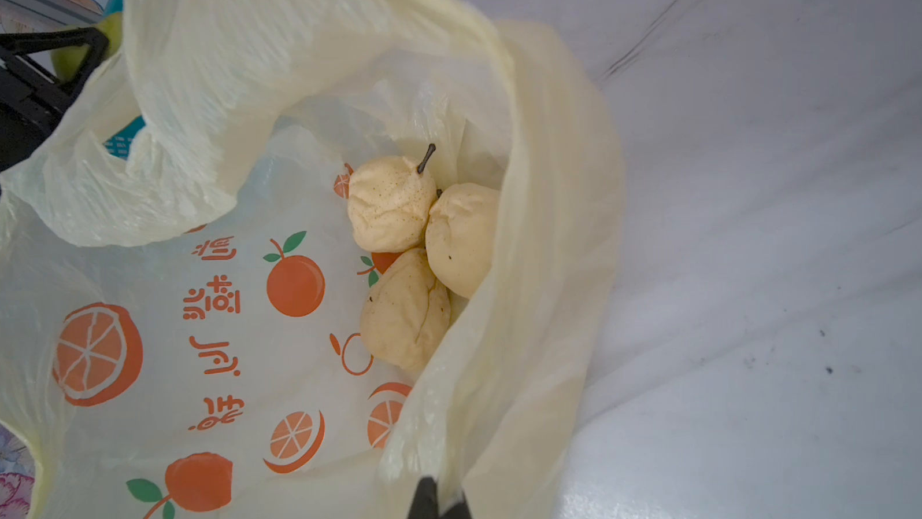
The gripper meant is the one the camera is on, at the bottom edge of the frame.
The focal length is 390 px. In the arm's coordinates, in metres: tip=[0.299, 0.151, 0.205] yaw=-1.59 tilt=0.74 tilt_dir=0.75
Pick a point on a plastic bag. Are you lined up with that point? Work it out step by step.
Plastic bag: at (194, 370)
Spot straight below the gripper: (593, 376)
Error right in the image ≈ -0.201 m
Error up in the image ≈ 0.005 m
Image right, in the arm's axes = (cos(yaw), sin(yaw)) = (cos(-1.59), sin(-1.59)) = (-0.019, -1.000)
Image up, in the arm's axes = (-sin(yaw), cos(yaw)) = (1.000, -0.019)
Move = error right × image right + error up × image up = -0.201 × (-0.019, -1.000) + 0.005 × (1.000, -0.019) = (0.009, 0.201) m
New position = tip + move = (0.299, 0.151) + (0.009, 0.201) = (0.308, 0.352) m
Length of the move = √(0.009² + 0.201²) = 0.201 m
Lined up (within 0.02 m)? 0.201 ≥ 0.02, so no
